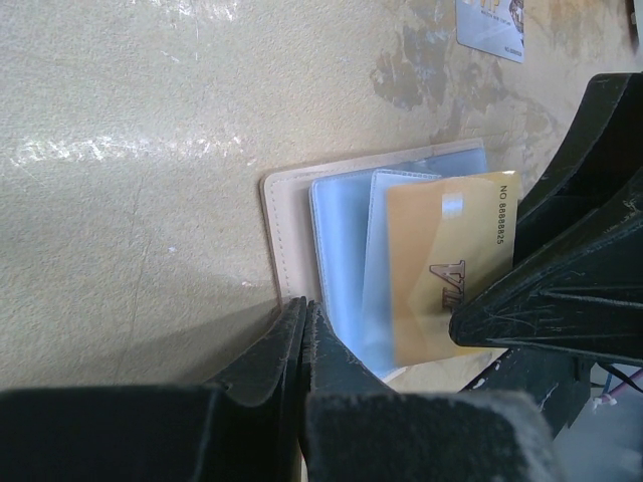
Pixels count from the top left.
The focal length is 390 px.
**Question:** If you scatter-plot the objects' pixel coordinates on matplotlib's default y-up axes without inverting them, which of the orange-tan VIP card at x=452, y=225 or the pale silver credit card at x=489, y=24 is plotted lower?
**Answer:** the pale silver credit card

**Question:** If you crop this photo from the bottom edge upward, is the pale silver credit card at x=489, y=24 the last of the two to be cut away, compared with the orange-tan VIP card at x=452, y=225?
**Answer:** yes

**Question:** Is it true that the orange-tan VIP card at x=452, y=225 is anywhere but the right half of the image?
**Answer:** no

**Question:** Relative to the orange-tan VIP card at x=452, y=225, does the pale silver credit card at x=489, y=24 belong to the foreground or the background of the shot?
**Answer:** the background

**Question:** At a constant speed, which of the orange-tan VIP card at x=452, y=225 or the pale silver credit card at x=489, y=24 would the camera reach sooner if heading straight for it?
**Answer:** the orange-tan VIP card

